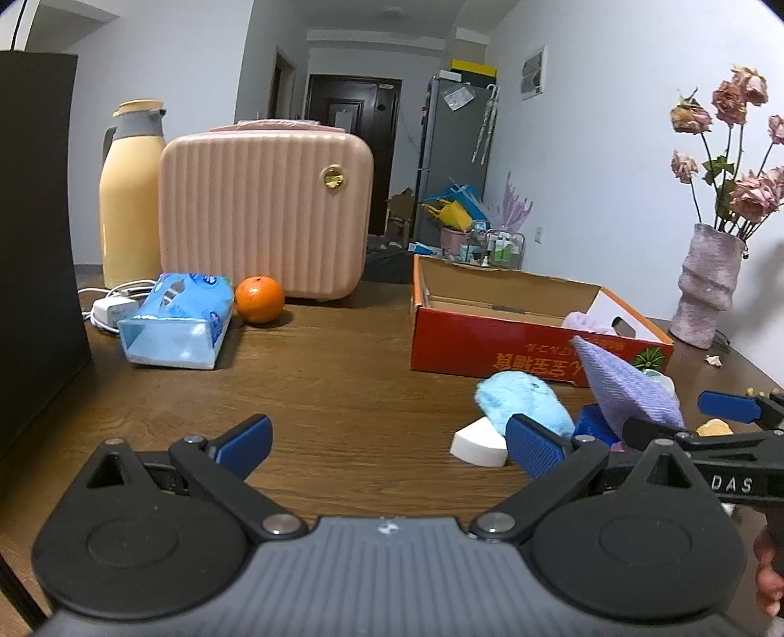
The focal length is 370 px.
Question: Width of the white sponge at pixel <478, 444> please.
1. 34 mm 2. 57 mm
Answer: 1.

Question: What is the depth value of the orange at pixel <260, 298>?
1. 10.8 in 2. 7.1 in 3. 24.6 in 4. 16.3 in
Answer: 4.

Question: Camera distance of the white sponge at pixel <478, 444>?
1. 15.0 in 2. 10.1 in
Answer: 2.

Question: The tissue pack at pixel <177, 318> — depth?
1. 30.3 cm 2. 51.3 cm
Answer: 1.

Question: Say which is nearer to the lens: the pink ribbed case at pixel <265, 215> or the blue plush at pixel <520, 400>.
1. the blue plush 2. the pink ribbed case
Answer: 1.

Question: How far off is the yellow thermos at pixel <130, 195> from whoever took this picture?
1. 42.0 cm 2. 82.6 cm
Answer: 1.

